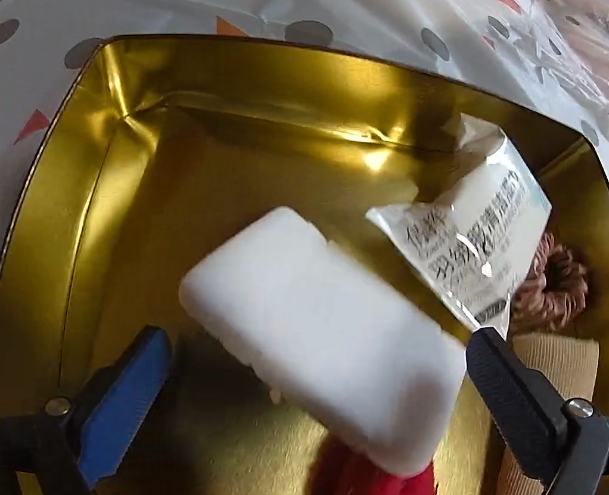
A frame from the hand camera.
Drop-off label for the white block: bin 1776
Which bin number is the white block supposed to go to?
The white block should go to bin 1776.
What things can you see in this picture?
A white block, a printed white packet, a brownish-pink scrunchie, a ribbed tan item and something red sit in a shiny gold tray, with two gripper fingers at the edges.
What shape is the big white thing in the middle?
A rectangular block with rounded corners
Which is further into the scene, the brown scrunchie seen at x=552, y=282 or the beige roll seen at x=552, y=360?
The brown scrunchie
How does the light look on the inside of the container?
It makes bright, shiny reflections on the metallic gold surface.
